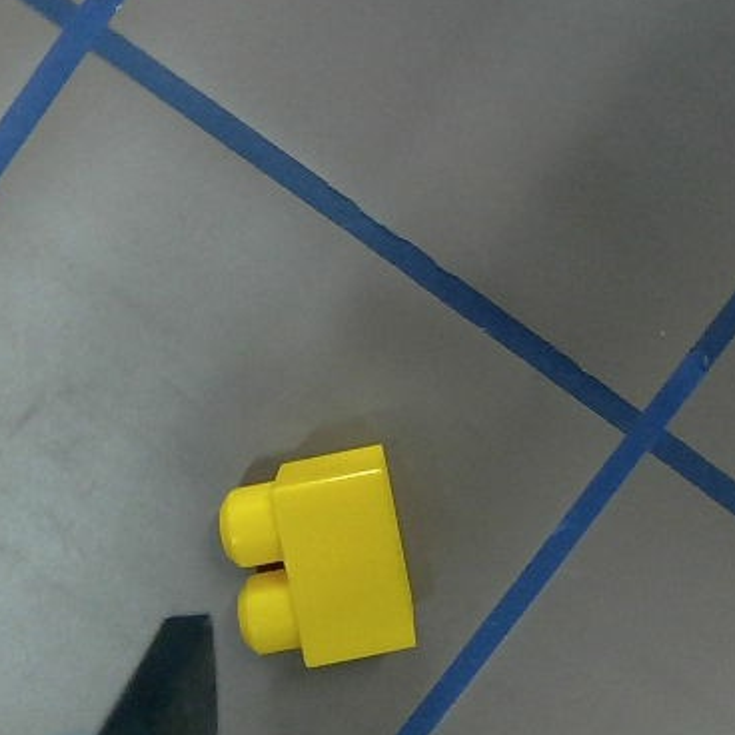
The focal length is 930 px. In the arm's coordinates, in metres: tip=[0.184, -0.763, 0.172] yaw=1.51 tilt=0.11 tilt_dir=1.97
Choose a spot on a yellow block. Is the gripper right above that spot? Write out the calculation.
Yellow block: at (340, 606)
Going straight down, the gripper lands at: (423, 426)
Offset right in the picture ≈ -0.031 m
Offset up in the picture ≈ -0.052 m
Picture right, in the arm's axes = (cos(yaw), sin(yaw)) = (cos(1.51), sin(1.51)) = (0.061, 0.998)
Picture up, in the arm's axes = (-sin(yaw), cos(yaw)) = (-0.998, 0.061)
Move = offset right * picture right + offset up * picture up = -0.031 * (0.061, 0.998) + (-0.052) * (-0.998, 0.061) = (0.050, -0.034) m
Target = tip + move = (0.184, -0.763) + (0.050, -0.034) = (0.234, -0.797) m
Length of the move = sqrt(0.050^2 + (-0.034)^2) = 0.060 m
Lined up (within 0.02 m)? 0.060 >= 0.02, so no
